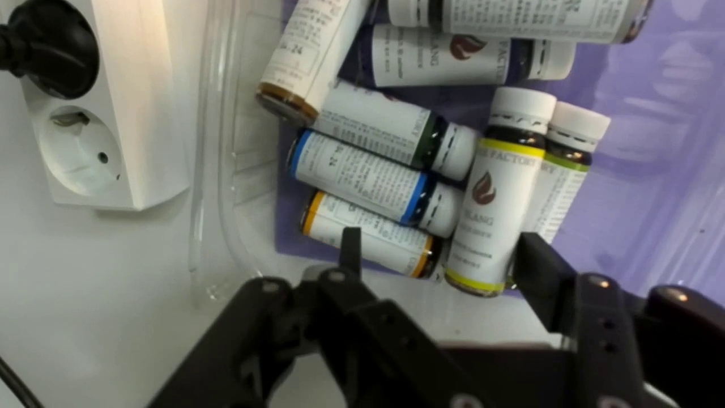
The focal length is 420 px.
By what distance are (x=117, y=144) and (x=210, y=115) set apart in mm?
45

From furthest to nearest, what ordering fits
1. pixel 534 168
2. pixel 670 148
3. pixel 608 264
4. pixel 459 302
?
pixel 459 302
pixel 608 264
pixel 670 148
pixel 534 168

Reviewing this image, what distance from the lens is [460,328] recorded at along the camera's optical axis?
0.717ft

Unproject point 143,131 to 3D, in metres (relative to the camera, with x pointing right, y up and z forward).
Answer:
(-0.099, 0.034, 0.186)

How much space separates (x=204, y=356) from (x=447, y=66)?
4.95 inches

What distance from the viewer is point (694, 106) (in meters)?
0.164

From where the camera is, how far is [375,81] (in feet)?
0.538

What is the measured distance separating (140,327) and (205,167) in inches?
4.88

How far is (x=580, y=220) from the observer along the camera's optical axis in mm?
187

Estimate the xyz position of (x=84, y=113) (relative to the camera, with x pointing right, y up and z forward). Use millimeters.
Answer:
(-129, 43, 192)

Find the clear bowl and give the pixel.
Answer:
(221, 135)

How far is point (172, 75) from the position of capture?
203mm

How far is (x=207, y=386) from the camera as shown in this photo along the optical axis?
80 millimetres

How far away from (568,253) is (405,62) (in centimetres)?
11.6

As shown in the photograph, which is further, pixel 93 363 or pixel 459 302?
pixel 93 363

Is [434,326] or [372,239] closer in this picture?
[372,239]

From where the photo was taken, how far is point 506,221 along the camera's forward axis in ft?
0.497

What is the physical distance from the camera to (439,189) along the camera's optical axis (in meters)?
0.171
